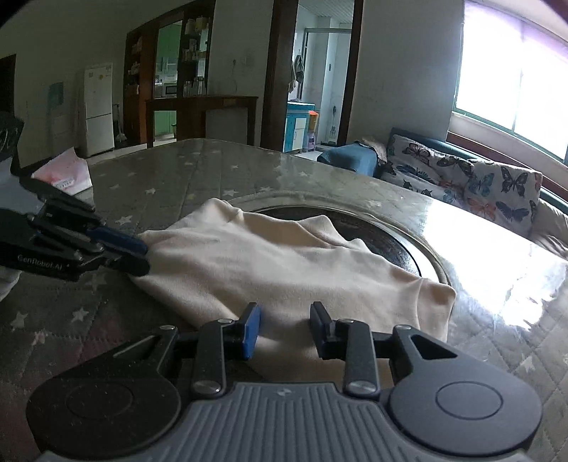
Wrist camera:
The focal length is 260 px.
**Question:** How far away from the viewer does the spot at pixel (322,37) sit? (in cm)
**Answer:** 325.4 cm

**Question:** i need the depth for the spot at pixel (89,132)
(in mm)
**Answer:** 2898 mm

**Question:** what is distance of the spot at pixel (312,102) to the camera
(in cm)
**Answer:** 393.3 cm

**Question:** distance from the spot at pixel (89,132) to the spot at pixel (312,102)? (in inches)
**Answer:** 142.8 in

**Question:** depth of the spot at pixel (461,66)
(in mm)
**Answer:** 1668 mm

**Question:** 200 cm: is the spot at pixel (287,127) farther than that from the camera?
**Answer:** Yes

